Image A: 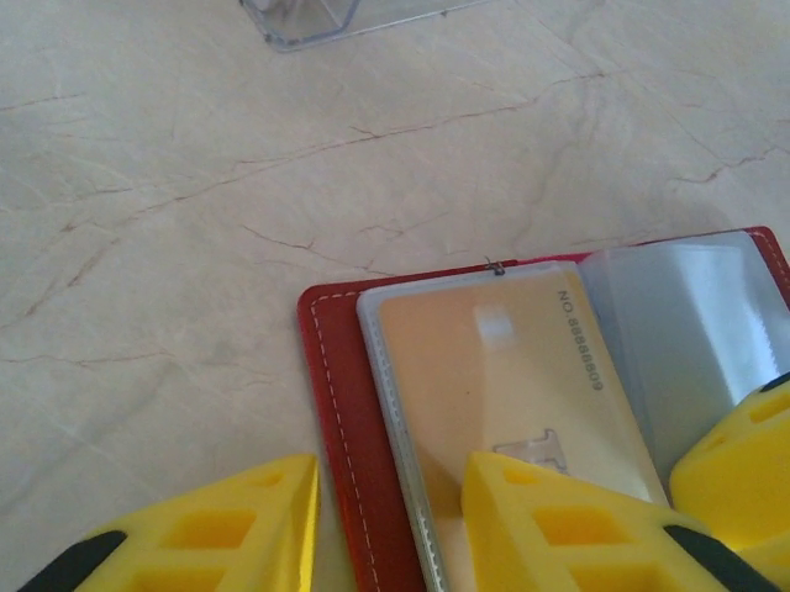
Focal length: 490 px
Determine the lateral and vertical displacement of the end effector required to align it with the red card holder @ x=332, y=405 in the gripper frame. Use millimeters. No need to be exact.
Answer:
left by 12 millimeters, up by 8 millimeters
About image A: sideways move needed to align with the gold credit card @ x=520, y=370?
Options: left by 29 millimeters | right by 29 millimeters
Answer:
right by 29 millimeters
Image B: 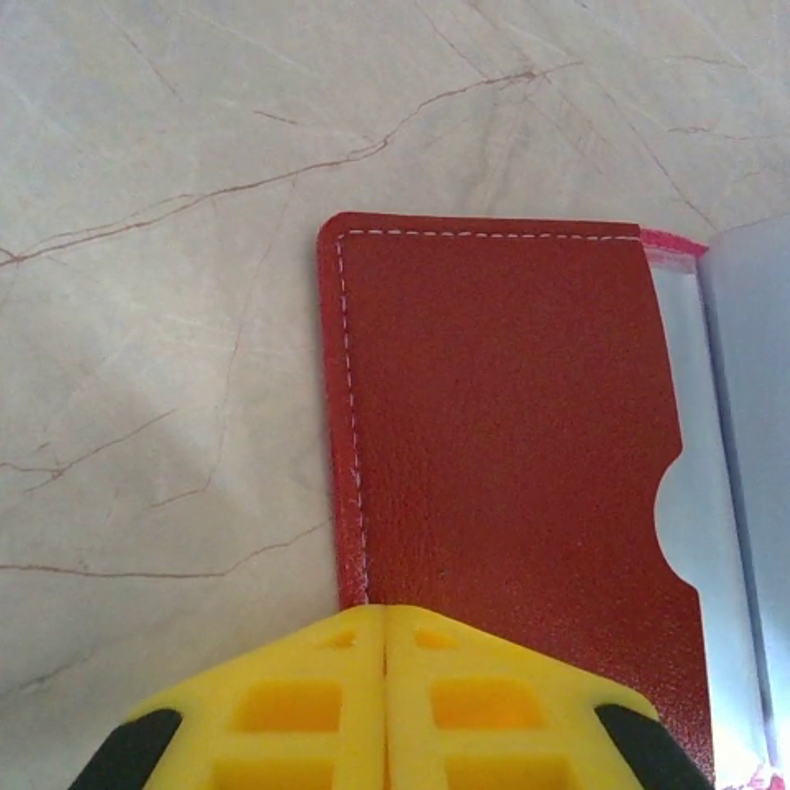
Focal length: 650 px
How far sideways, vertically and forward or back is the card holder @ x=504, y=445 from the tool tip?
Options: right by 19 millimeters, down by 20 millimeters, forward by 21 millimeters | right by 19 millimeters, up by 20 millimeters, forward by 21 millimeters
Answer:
right by 19 millimeters, up by 20 millimeters, forward by 21 millimeters
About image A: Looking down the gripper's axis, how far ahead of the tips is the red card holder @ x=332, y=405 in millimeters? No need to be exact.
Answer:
13 millimeters
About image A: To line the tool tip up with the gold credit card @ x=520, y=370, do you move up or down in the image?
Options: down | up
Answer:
up
